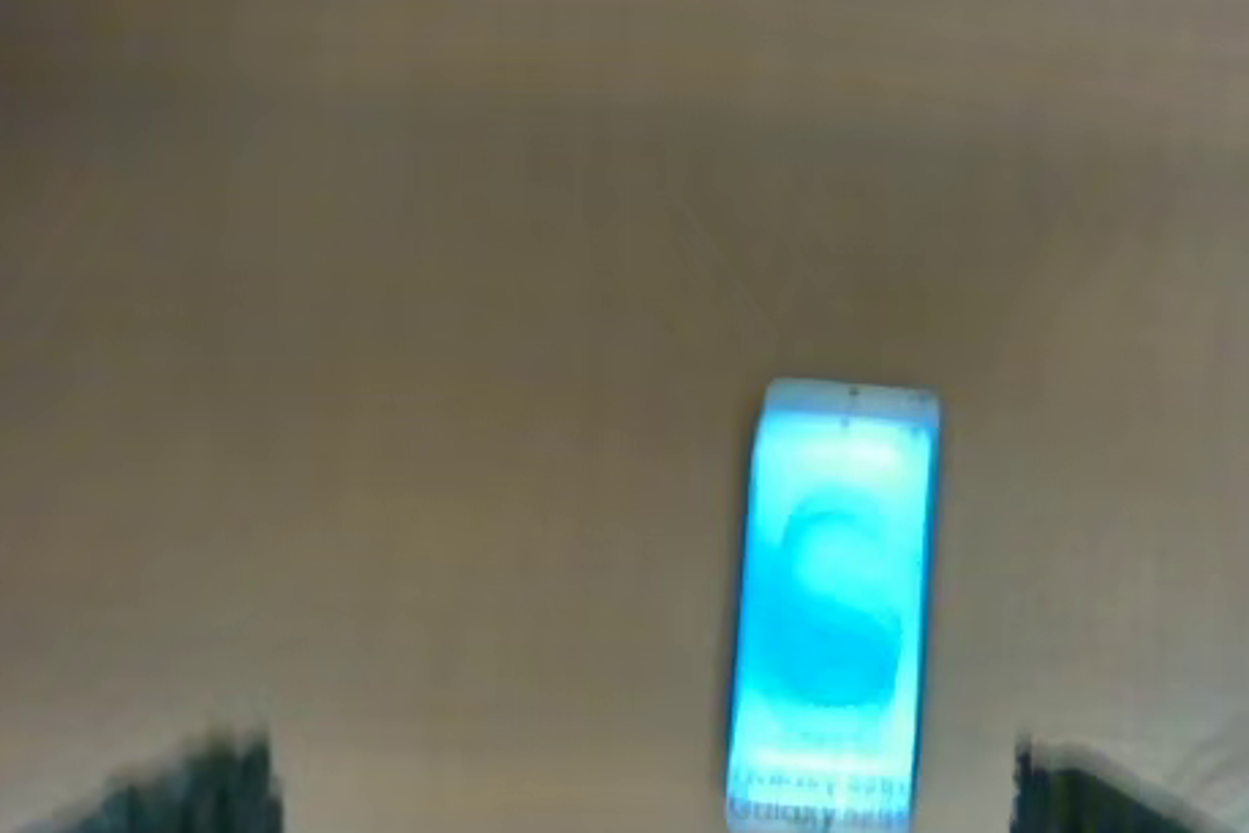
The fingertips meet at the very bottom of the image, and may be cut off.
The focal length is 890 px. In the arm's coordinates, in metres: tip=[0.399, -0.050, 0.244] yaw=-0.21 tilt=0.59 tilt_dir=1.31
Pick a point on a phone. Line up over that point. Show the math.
Phone: at (844, 450)
Going straight down, the gripper lands at: (635, 658)
Error right in the image ≈ 0.082 m
Error up in the image ≈ 0.083 m
Image right, in the arm's axes = (cos(yaw), sin(yaw)) = (cos(-0.21), sin(-0.21)) = (0.978, -0.208)
Image up, in the arm's axes = (-sin(yaw), cos(yaw)) = (0.208, 0.978)
Move = error right · image right + error up · image up = 0.082 · (0.978, -0.208) + 0.083 · (0.208, 0.978) = (0.097, 0.064) m
Target = tip + move = (0.399, -0.050) + (0.097, 0.064) = (0.496, 0.014) m
Length of the move = √(0.097² + 0.064²) = 0.116 m
Lined up before the move (within 0.02 m)? 0.116 ≥ 0.02, so no
